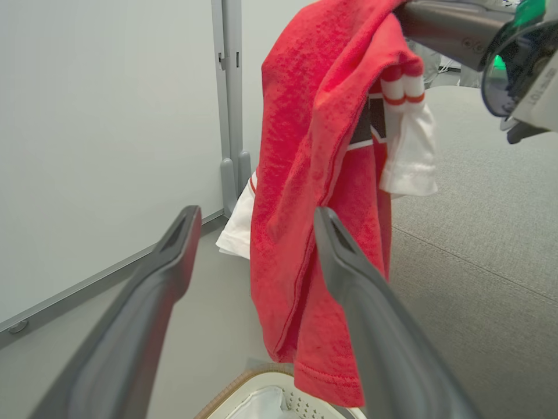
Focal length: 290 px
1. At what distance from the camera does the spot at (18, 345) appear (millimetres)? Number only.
522
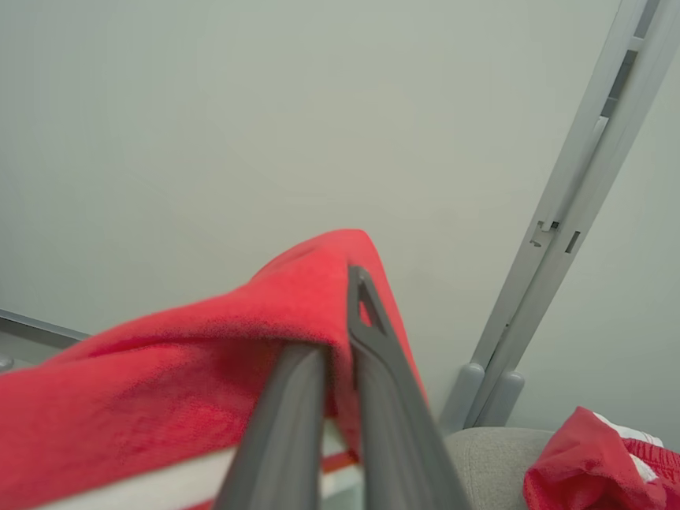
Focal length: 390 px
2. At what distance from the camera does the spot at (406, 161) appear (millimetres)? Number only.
607
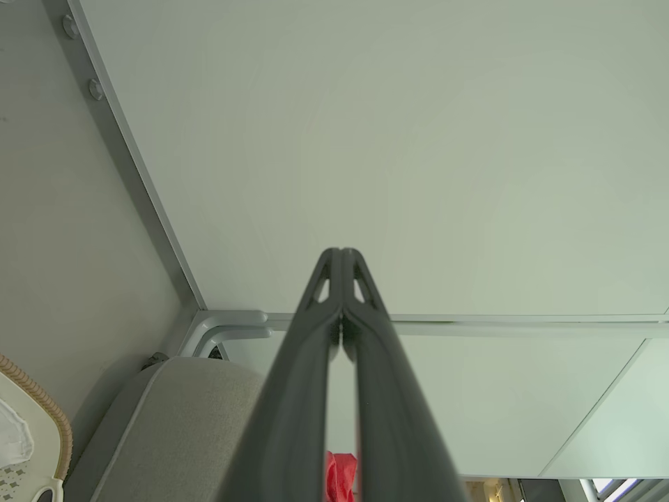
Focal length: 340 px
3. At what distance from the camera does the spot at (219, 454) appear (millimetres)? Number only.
520
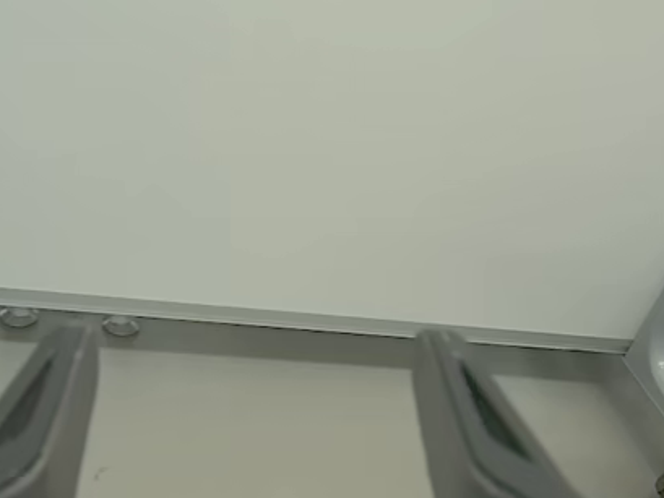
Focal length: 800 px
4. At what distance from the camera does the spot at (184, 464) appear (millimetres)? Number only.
698
